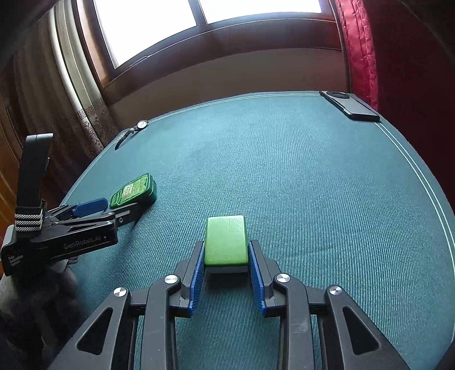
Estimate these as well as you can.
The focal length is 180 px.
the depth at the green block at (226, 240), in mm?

115 mm

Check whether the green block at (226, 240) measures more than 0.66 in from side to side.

Yep

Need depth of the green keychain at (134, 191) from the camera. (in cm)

18.7 cm

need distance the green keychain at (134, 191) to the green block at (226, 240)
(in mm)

138 mm

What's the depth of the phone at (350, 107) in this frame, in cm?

24.3 cm

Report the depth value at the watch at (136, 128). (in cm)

43.0 cm

